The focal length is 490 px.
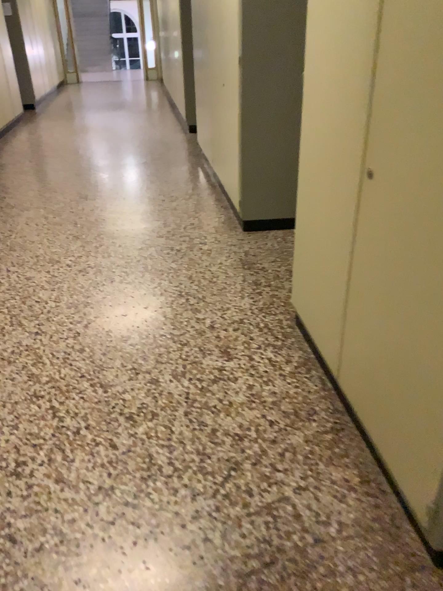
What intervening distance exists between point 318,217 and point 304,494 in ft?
3.35

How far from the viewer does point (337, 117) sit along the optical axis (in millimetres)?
1641

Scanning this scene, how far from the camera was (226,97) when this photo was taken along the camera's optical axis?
11.9ft

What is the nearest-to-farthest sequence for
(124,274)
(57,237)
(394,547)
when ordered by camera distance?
(394,547) < (124,274) < (57,237)

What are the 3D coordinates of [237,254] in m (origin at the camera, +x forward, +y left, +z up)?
(3.32, -0.12, 0.24)

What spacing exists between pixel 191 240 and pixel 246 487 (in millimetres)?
2199

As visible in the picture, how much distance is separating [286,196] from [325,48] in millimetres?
1814

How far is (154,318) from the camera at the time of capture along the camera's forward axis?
261 cm

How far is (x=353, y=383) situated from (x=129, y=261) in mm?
1952

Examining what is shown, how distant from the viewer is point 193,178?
16.3ft

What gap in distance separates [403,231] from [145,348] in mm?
1446

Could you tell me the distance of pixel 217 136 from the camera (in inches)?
159

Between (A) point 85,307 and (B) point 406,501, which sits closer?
(B) point 406,501

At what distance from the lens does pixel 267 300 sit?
2.74m

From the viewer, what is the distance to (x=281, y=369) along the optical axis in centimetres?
219

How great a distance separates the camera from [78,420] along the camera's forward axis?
1935 millimetres

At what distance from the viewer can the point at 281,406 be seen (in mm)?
1973

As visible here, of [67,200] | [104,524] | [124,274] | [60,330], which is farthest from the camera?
[67,200]

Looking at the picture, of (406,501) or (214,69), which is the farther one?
(214,69)

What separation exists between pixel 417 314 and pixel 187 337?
1.38m

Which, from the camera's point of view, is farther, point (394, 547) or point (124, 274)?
point (124, 274)

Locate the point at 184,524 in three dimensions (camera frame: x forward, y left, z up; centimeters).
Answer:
(152, 11, -73)

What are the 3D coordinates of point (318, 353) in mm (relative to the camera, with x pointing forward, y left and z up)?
(2137, -428, -281)
